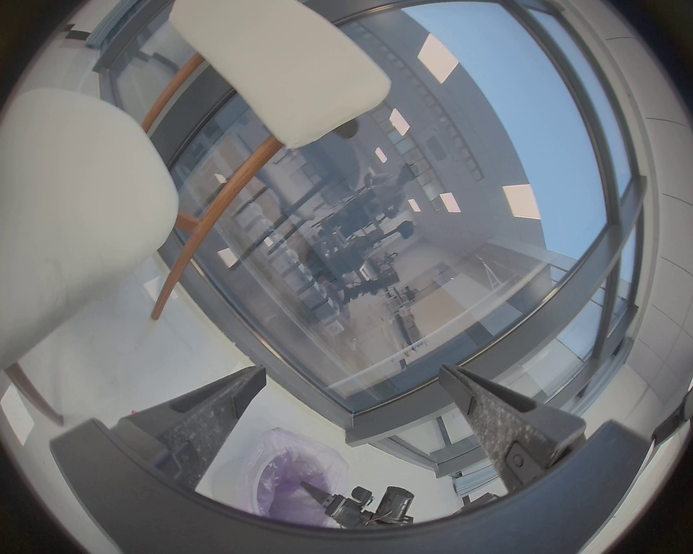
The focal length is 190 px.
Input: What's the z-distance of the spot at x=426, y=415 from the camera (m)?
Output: 0.672 m.
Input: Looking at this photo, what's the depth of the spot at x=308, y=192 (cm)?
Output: 57.4 cm.
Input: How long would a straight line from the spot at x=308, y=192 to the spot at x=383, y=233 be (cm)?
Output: 28.5 cm.
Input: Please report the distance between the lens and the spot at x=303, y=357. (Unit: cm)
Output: 80.1 cm.
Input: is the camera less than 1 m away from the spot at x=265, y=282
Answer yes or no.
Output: Yes.
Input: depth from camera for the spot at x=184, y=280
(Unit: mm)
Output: 586 mm.
